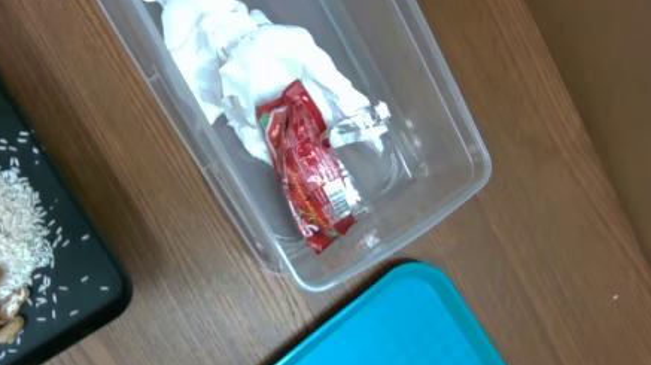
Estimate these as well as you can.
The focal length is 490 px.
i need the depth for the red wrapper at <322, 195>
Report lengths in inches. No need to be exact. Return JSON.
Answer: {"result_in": 16}
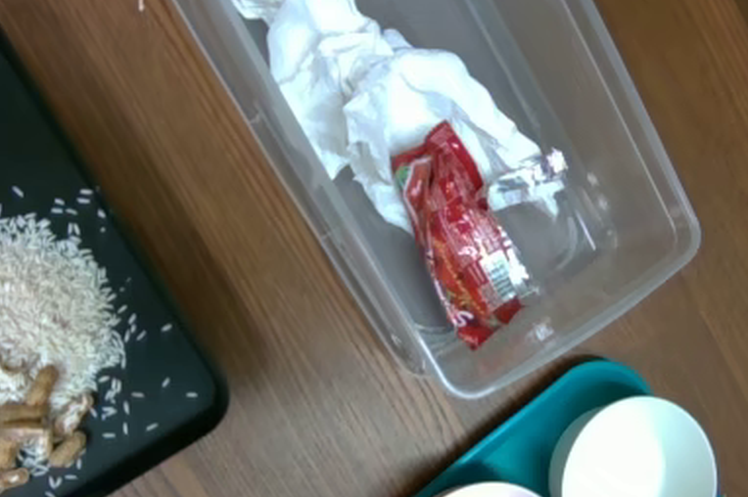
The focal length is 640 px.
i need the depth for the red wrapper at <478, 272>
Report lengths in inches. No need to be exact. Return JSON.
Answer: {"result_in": 16}
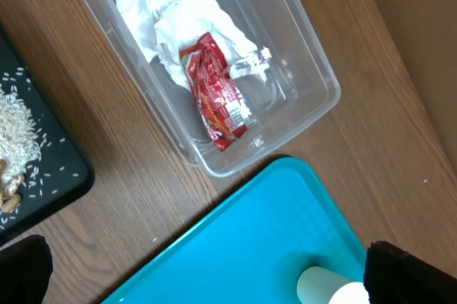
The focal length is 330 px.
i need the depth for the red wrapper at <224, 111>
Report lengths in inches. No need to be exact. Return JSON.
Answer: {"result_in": 16}
